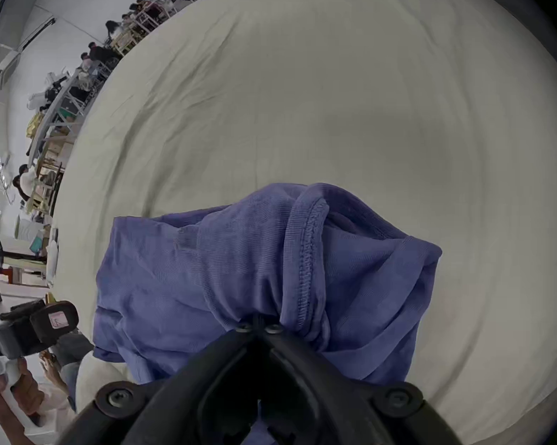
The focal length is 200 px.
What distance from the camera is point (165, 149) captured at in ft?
0.690

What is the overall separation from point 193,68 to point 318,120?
0.255 m

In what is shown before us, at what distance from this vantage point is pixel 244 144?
0.545ft

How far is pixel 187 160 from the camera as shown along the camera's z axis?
189mm

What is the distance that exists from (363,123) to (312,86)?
6.3 cm

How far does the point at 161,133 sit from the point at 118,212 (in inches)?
5.09

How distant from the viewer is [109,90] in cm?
53.1

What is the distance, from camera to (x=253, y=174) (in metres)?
0.156

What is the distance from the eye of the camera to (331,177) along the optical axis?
0.134 meters

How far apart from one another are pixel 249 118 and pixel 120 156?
265 mm

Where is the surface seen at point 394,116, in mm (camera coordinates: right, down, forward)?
(90, -81, 125)

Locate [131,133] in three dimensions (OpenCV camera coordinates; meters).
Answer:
(-0.253, -0.162, 0.268)

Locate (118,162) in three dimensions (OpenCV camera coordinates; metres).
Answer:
(-0.274, -0.109, 0.264)

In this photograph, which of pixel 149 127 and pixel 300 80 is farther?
pixel 149 127

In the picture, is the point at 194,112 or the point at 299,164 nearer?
the point at 299,164

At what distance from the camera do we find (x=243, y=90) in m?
0.184

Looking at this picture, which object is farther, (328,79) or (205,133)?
(205,133)

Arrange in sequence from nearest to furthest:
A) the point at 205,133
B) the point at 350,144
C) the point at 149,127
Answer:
the point at 350,144 < the point at 205,133 < the point at 149,127

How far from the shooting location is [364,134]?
0.131 m

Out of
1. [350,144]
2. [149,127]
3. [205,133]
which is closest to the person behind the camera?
[350,144]

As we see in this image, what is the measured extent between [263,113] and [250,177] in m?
0.065

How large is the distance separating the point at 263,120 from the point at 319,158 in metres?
0.067

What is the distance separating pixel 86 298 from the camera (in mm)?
235
